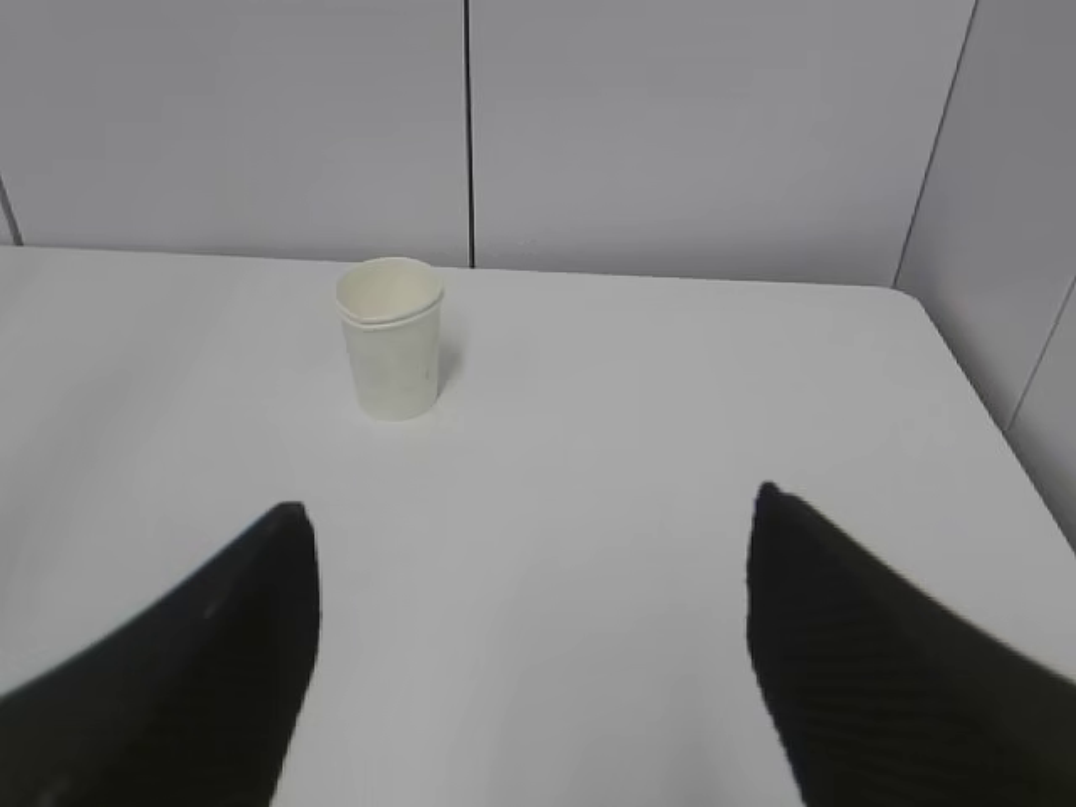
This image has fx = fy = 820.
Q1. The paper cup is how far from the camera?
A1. 55.4cm

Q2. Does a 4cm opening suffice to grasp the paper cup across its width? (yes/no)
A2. no

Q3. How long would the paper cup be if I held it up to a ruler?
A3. 10.7cm

